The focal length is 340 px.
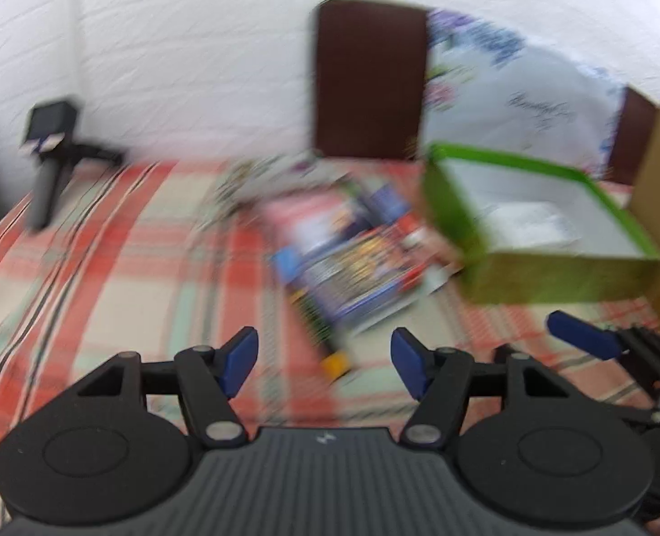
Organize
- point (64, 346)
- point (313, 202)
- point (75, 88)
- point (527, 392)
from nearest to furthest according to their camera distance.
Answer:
point (527, 392), point (64, 346), point (313, 202), point (75, 88)

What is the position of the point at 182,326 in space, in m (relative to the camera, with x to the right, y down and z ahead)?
(-0.116, 0.047, 0.246)

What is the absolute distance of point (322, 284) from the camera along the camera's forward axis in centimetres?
24.8

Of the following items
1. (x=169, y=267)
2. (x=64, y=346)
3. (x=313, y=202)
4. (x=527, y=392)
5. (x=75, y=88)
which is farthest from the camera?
(x=75, y=88)

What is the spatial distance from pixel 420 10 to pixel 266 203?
35.3cm

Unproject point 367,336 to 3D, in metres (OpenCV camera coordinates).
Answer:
(0.029, 0.052, 0.254)

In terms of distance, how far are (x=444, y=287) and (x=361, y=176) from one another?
222 millimetres

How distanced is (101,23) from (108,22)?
0.046 feet

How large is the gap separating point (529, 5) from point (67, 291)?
746 mm

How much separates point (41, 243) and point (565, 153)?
34.15 inches

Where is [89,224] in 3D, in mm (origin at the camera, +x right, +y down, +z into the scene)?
(-287, -49, 327)

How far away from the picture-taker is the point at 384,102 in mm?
448

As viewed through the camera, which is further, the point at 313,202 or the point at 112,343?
the point at 313,202

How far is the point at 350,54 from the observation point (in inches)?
15.73

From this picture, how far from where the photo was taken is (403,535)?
0.04 meters

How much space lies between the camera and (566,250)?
1.056 ft

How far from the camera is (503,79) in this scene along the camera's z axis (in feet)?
1.40

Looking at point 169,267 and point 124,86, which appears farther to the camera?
point 124,86

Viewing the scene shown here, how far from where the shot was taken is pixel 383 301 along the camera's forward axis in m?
0.25

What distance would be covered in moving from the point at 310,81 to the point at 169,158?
0.25 m

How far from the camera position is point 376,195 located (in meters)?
0.33

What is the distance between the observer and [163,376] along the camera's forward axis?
88 mm

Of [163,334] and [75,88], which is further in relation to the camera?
[75,88]
